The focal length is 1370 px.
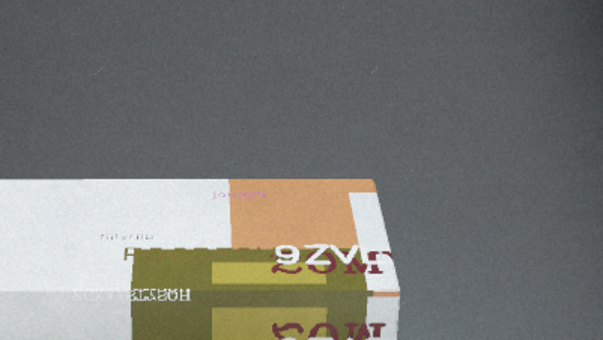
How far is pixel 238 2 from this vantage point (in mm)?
609

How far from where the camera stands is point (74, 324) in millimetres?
406

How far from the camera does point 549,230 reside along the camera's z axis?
1.779 ft

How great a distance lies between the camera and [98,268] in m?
0.412

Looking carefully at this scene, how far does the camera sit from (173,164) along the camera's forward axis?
21.72 inches

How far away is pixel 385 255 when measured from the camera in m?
0.425
